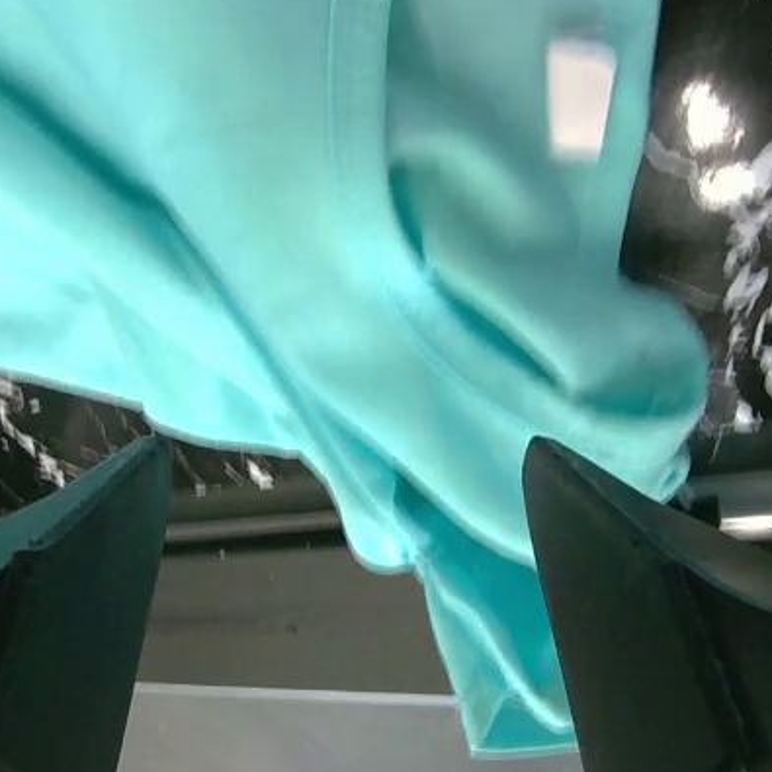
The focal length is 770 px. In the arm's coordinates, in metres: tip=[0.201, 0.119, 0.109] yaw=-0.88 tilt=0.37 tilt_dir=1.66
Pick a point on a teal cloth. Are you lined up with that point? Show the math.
Teal cloth: at (182, 145)
Where the gripper would land: (432, 258)
Gap right in the picture: about -0.071 m
Gap up in the picture: about 0.024 m
Picture right, in the arm's axes = (cos(yaw), sin(yaw)) = (cos(-0.88), sin(-0.88)) = (0.637, -0.771)
Picture up, in the arm's axes = (-sin(yaw), cos(yaw)) = (0.771, 0.637)
Move = gap right * picture right + gap up * picture up = -0.071 * (0.637, -0.771) + 0.024 * (0.771, 0.637) = (-0.027, 0.070) m
Target = tip + move = (0.201, 0.119) + (-0.027, 0.070) = (0.174, 0.189) m
Distance to move = sqrt((-0.027)^2 + 0.070^2) = 0.075 m
Lined up (within 0.02 m)? 0.075 >= 0.02, so no
